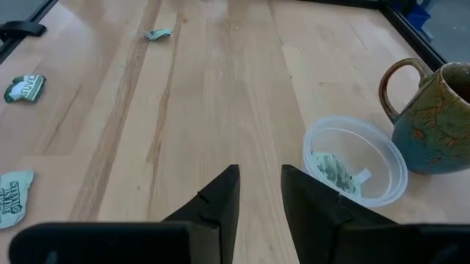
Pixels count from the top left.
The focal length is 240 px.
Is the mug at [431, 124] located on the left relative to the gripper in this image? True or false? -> false
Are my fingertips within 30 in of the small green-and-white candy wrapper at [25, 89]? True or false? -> true
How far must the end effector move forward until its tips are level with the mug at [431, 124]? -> 13.3 cm from the fingertips.
